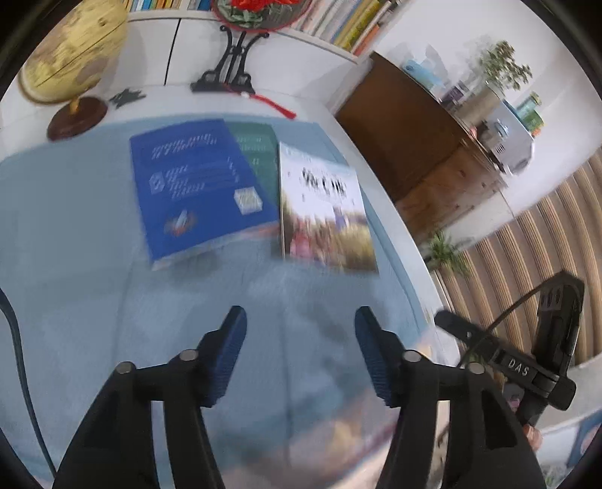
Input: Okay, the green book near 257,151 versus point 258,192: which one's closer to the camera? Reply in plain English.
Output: Of the green book near 257,151 and point 258,192, the shallower in depth is point 258,192.
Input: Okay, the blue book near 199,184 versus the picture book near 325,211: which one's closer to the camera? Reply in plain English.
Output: Of the blue book near 199,184 and the picture book near 325,211, the shallower in depth is the blue book.
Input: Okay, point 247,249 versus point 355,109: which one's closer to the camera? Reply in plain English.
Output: Of point 247,249 and point 355,109, the shallower in depth is point 247,249.
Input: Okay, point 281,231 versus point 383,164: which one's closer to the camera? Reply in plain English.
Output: Of point 281,231 and point 383,164, the shallower in depth is point 281,231.
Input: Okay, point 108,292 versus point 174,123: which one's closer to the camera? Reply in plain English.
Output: Of point 108,292 and point 174,123, the shallower in depth is point 108,292.
